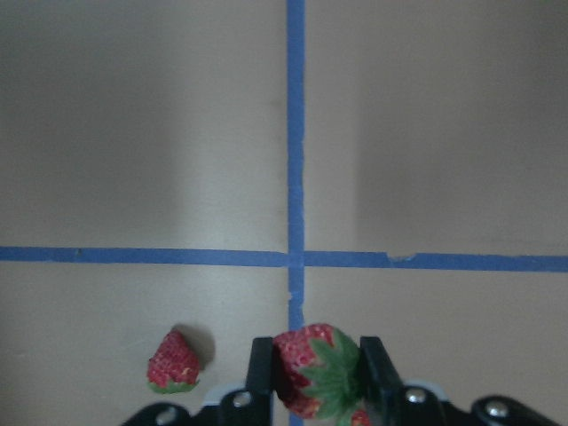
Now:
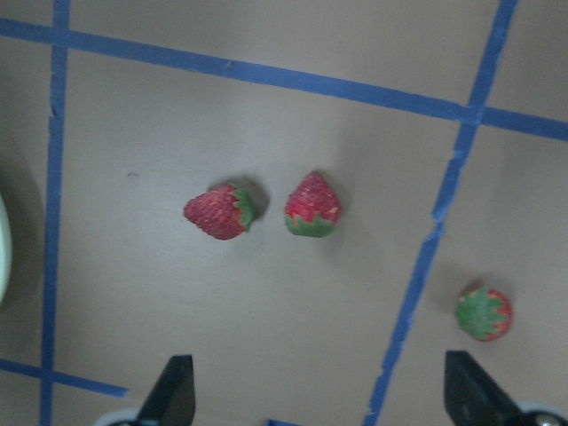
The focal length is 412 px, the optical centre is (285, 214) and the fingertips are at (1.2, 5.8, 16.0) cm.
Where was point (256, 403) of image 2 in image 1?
out of view
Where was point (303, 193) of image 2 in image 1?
[156, 360]
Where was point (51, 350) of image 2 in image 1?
out of view
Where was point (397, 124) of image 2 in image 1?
[234, 278]
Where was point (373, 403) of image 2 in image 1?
out of view
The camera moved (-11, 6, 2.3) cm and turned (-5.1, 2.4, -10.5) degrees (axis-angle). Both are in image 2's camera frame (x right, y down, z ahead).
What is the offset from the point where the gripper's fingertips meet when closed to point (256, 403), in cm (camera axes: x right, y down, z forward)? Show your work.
Match in image 1: out of view, so can't triangulate
Estimated depth ≈ 29.3 cm
Right of the camera = (x - centre x) · depth / focal length = (256 - 285) · 29.3 / 412 = -2.1 cm
Down from the camera = (y - centre y) · depth / focal length = (403 - 214) · 29.3 / 412 = 13.4 cm
From the fingertips = (right, down, depth) - fingertips = (-2.1, 13.4, 29.3) - (1.2, 5.8, 16.0) = (-3.3, 7.6, 13.3) cm
Between the fingers? no
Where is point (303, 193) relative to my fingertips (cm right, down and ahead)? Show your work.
Match in image 1: (156, 360)
Lens distortion: small
With the camera's turn undone = (156, 360) rotated by (5.1, -2.4, 10.5) degrees = (119, 295)
Parallax in x = 119 - 303 = -184 px
Pixels from centre = 119 - 285 = -166 px
Depth = (focal length · move right - pixels from centre · move ahead) / parallax = (412 · (-11) - (-166) · 2.3) / (-184) = (-4532 - (-381.8)) / (-184) = -4150.2 / (-184) = 22.6 cm
Right of the camera = (x - centre x) · depth / focal length = (303 - 285) · 22.6 / 412 = 1.0 cm
Down from the camera = (y - centre y) · depth / focal length = (193 - 214) · 22.6 / 412 = -1.2 cm
From the fingertips = (right, down, depth) - fingertips = (1.0, -1.2, 22.6) - (1.2, 5.8, 16.0) = (-0.2, -7.0, 6.6) cm
Between the fingers? no
